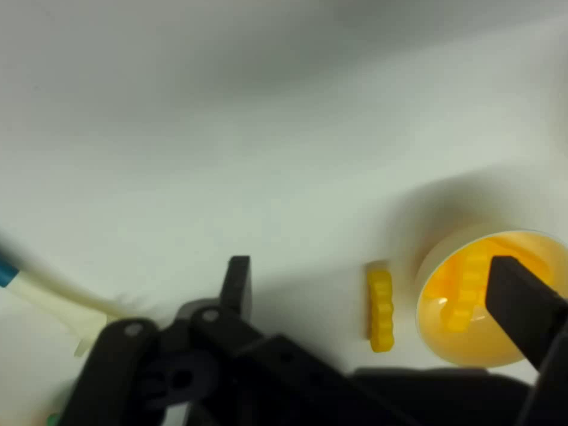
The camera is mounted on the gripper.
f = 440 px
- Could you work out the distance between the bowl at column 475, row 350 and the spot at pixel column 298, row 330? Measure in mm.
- 99 millimeters.
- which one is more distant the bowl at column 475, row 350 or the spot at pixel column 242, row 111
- The bowl at column 475, row 350.
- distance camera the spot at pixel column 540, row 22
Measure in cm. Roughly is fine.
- 20 centimeters.
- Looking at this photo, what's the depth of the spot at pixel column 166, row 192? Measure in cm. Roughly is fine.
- 22 centimeters.
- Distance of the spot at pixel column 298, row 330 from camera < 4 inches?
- Nope.
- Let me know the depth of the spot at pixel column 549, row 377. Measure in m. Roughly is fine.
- 0.08 meters.
